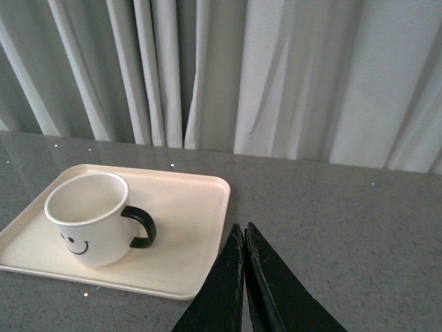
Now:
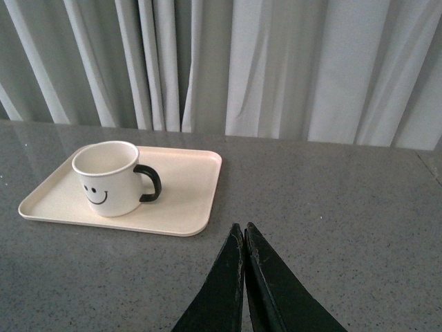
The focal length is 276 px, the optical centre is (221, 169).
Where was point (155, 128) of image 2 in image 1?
[155, 144]
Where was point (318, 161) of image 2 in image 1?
[343, 190]
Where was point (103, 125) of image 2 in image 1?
[96, 138]
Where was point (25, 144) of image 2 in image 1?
[7, 162]
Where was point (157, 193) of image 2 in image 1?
[152, 238]
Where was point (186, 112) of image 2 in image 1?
[189, 127]
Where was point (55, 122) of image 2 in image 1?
[44, 134]
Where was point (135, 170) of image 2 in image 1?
[123, 214]
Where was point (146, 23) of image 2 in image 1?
[143, 26]
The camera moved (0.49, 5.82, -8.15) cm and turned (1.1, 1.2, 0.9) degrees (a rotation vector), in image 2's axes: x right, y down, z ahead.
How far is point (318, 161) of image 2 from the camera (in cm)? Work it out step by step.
In image 1: (343, 190)
Lens distortion: small
With the camera's turn undone = (343, 190) rotated by (-1.1, -1.2, -0.9) degrees = (337, 193)
Disparity in y = 193 - 161 = 32 px
Pixels from centre = 193 - 169 = 24 px
Depth = (focal length × move down - pixels from centre × move ahead) / disparity = (276 × 5.82 - 24 × (-8.15)) / 32 = (1606.32 - (-195.6)) / 32 = 1801.92 / 32 = 56.3 cm
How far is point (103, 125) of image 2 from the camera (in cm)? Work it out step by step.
In image 1: (96, 138)
Lens distortion: small
With the camera's turn undone = (96, 138) rotated by (-1.1, -1.2, -0.9) degrees = (89, 145)
Disparity in y = 145 - 125 = 20 px
Pixels from centre = 145 - 169 = -24 px
Depth = (focal length × move down - pixels from centre × move ahead) / disparity = (276 × 5.82 - (-24) × (-8.15)) / 20 = (1606.32 - 195.6) / 20 = 1410.72 / 20 = 70.5 cm
